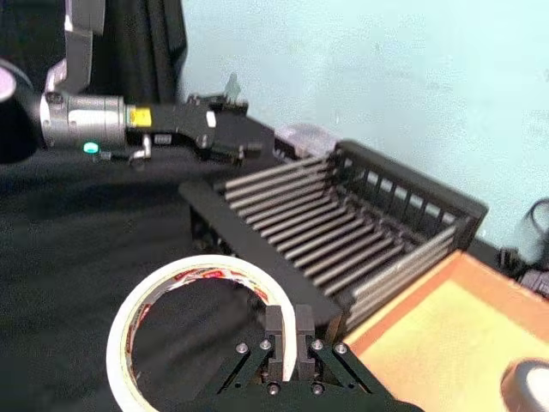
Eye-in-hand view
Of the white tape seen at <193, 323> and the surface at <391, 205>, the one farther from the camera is the surface at <391, 205>.
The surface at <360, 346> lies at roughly 289 mm from the camera.
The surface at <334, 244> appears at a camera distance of 411 mm.
